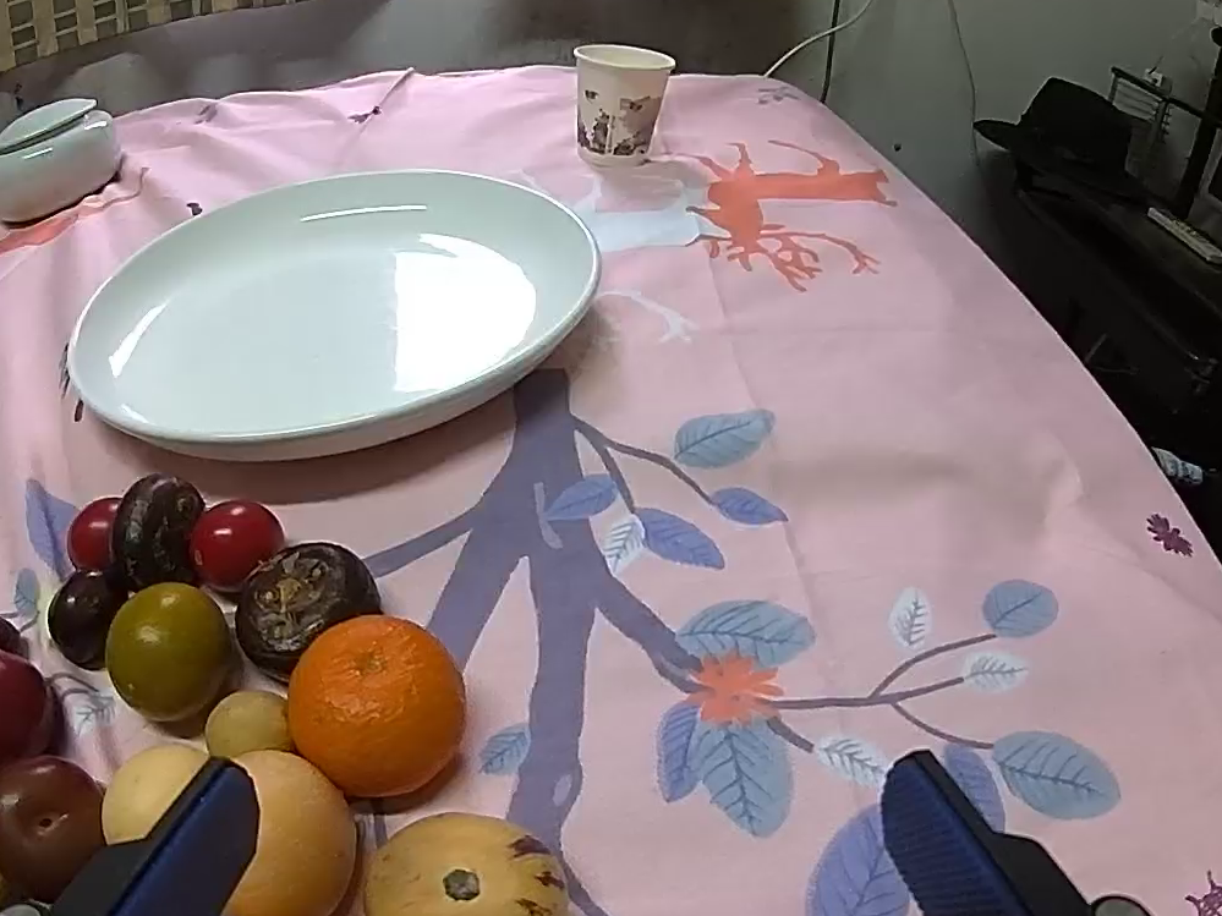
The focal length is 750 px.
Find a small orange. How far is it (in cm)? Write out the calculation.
Location: (374, 695)
Edge pixels: (376, 615), (376, 796)
Span in pixels = 796 − 615 = 181 px
True span ≈ 4.5 cm
Depth = focal length × true span / span in pixels = 750 × 4.5 / 181 = 18.6 cm
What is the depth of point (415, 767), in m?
0.173
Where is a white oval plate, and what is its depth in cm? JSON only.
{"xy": [361, 308], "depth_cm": 34.3}
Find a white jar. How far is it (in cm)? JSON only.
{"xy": [55, 153], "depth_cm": 46.1}
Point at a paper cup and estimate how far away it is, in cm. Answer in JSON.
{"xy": [619, 82], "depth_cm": 44.1}
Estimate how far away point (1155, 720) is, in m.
0.190
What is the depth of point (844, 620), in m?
0.226
